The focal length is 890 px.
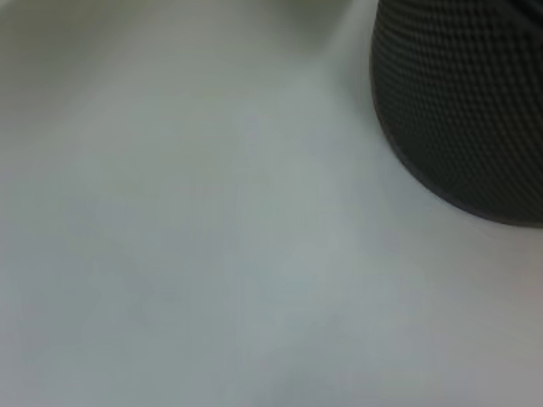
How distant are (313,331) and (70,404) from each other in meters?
0.059

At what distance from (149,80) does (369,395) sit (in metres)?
0.092

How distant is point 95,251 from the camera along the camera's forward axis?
0.212 meters

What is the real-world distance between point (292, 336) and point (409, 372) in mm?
28

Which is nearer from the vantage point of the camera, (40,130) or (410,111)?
(410,111)

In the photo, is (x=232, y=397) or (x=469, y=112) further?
(x=232, y=397)

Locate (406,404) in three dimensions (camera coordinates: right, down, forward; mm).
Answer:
(31, 46, 200)

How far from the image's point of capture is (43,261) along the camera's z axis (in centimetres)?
21.2

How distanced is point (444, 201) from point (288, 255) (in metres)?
0.039

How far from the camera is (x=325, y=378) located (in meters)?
0.202

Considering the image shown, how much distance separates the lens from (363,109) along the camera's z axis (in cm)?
21.4

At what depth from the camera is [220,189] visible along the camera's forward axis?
8.38 inches

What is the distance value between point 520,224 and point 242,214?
64 millimetres

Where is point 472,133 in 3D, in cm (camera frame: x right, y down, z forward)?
(3.6, -1.2, 15.9)

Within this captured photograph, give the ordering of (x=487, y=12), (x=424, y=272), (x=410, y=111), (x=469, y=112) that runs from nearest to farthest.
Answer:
(x=487, y=12) < (x=469, y=112) < (x=410, y=111) < (x=424, y=272)

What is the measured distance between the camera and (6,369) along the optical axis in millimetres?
207

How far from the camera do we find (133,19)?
223 mm

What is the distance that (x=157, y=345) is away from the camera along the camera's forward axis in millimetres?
206

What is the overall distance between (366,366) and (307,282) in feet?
0.077

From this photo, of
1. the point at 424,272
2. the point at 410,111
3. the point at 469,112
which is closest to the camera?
the point at 469,112

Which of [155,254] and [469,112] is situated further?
[155,254]

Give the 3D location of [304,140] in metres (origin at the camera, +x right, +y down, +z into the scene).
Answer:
(0.008, -0.015, 0.214)

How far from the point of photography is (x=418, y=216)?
209 millimetres
